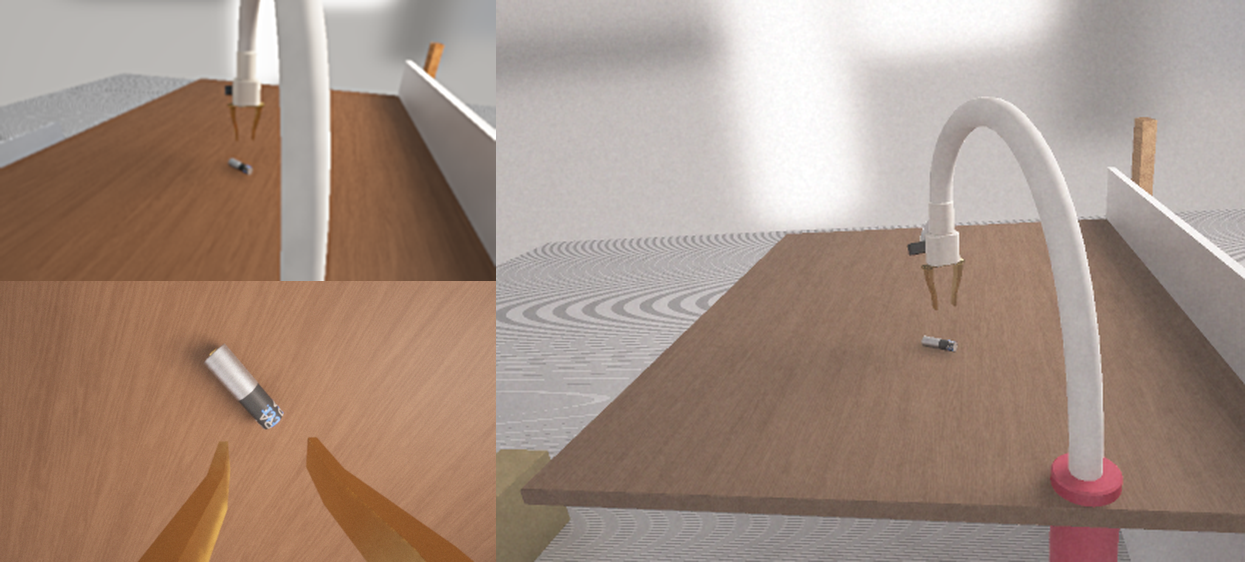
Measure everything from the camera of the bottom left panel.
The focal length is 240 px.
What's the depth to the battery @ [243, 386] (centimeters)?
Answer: 17.1cm
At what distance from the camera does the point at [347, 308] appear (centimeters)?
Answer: 17.1cm
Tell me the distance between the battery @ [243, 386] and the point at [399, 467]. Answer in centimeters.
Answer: 16.9cm
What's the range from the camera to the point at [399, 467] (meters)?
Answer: 0.223m
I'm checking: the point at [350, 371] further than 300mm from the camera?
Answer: nope
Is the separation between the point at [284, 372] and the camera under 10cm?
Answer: nope
